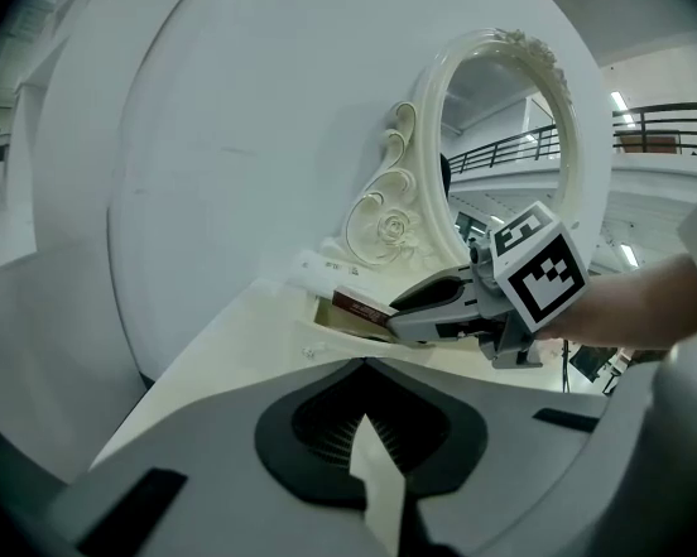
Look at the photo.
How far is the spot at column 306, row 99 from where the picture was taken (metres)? about 0.281m
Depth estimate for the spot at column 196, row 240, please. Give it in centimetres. about 37.3cm
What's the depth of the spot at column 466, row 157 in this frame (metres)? about 4.502m
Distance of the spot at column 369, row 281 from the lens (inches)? about 12.4in
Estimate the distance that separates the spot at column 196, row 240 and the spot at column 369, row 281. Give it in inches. about 15.7in
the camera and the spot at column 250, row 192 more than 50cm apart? no
